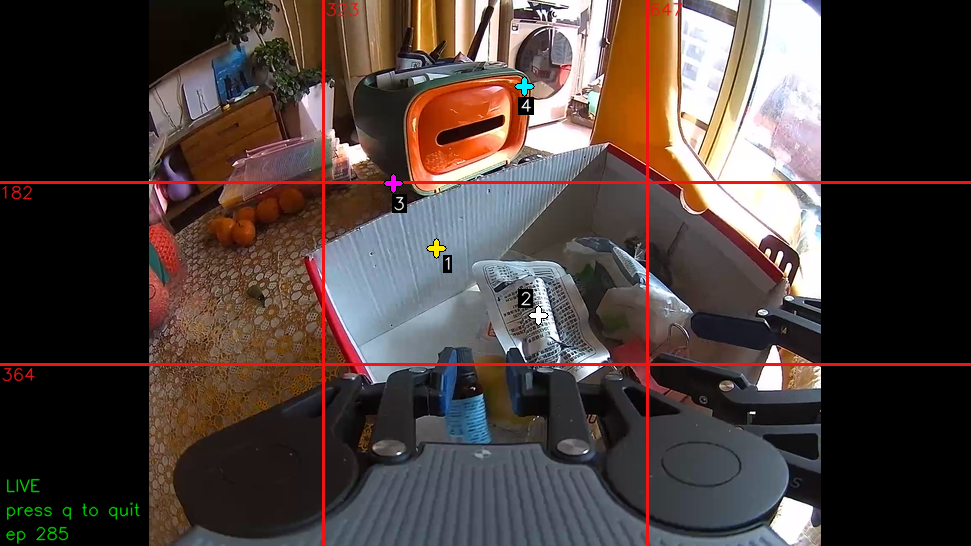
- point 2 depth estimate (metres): 0.19
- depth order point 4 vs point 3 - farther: point 3
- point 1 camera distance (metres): 0.23
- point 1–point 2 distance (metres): 0.09
